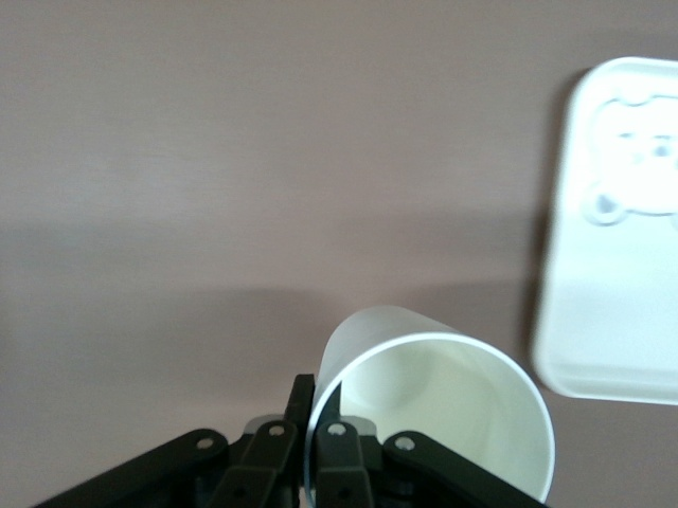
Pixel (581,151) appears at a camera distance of two hundred sixty-seven millimetres.
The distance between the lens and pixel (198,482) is one hundred six millimetres.
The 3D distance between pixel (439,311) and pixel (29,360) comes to two hundred eighty-three millimetres.
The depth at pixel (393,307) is two hundred fifty-five millimetres.
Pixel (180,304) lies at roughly two hundred seventy-seven millimetres from the camera.
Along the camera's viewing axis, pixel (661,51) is two hundred sixty-five millimetres out.
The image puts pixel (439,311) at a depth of two hundred eighty-one millimetres.
